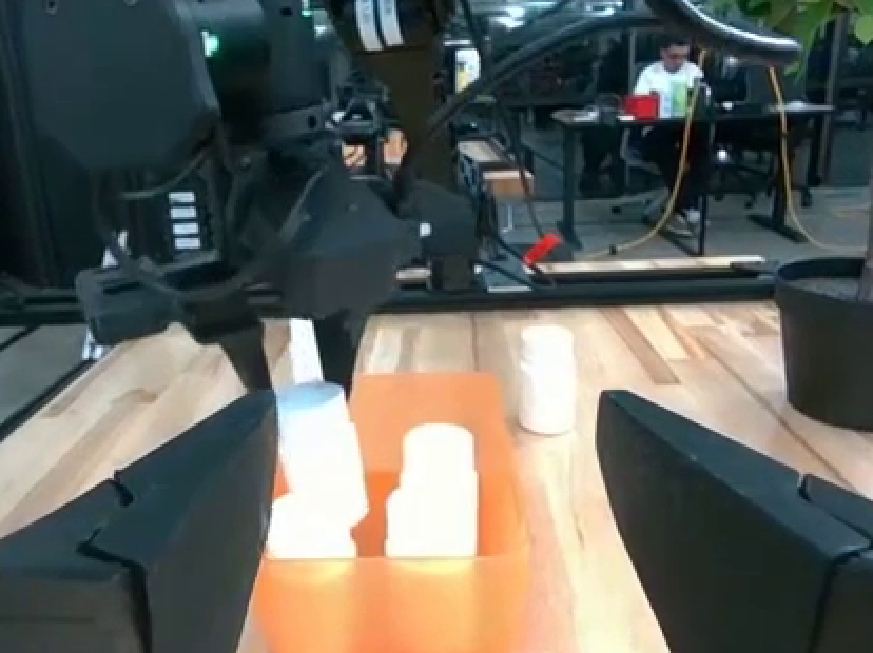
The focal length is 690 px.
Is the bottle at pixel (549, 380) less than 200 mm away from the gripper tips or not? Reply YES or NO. NO
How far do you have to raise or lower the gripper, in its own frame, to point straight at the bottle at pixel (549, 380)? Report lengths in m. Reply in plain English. The up/down offset of the bottle at pixel (549, 380) from the tool axis, in the gripper's frame, is 0.157 m down.
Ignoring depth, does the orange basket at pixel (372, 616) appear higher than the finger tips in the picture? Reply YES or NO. NO.
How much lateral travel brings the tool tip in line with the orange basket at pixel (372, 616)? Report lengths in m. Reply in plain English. For the fingers to line up with the orange basket at pixel (372, 616), the hand should shift 0.017 m to the left.
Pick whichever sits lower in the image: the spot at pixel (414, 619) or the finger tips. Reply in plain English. In the image, the spot at pixel (414, 619) appears lower than the finger tips.
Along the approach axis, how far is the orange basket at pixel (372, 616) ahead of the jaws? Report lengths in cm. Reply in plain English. The fingertips would draw even with the orange basket at pixel (372, 616) after a forward move of 12.8 cm.
